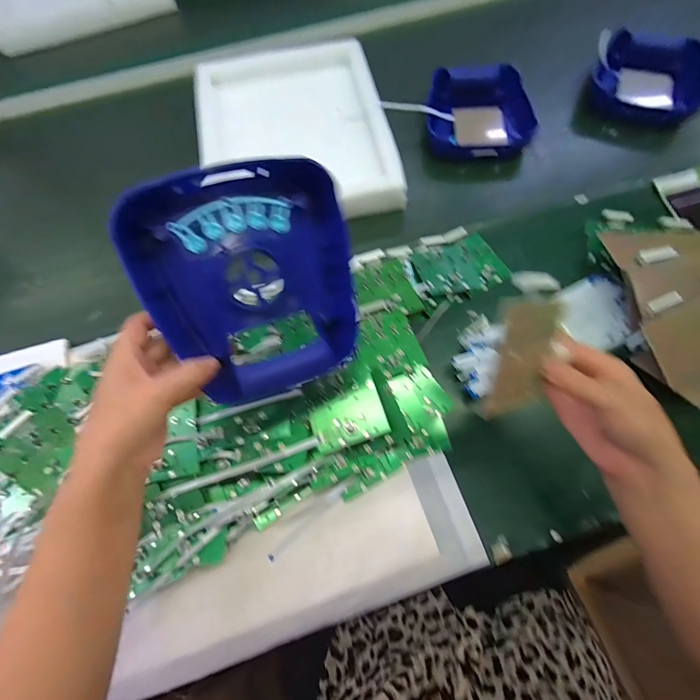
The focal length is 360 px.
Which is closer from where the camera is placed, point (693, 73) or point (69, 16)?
point (693, 73)

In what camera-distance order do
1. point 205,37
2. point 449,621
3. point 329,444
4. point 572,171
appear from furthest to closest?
1. point 205,37
2. point 572,171
3. point 449,621
4. point 329,444

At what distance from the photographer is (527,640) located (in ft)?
1.235

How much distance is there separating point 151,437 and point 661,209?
70.3 centimetres

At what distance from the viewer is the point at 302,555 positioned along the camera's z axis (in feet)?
1.236

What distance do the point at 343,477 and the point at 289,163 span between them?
0.999 ft

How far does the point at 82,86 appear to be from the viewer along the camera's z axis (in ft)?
2.073

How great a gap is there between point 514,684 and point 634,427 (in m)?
0.278

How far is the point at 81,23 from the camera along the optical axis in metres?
0.765

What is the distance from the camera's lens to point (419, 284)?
0.455m

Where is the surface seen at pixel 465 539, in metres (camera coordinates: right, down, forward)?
(0.122, 0.200, 0.375)

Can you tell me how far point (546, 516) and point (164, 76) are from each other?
927mm

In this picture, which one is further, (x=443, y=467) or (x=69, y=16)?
(x=69, y=16)

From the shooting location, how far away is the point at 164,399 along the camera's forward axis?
25.2cm

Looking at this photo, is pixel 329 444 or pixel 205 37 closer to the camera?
pixel 329 444

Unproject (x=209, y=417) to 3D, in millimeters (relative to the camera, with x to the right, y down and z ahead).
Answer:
(-148, 71, 374)

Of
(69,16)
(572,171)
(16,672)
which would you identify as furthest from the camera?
(69,16)

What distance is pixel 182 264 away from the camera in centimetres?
29.0

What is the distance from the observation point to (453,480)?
1.297 feet

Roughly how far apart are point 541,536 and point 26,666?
1.414 ft

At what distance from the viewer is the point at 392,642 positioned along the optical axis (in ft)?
1.292

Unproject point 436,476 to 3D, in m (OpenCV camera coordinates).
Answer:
(0.097, 0.142, 0.400)

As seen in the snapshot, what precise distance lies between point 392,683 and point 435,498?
16.0cm
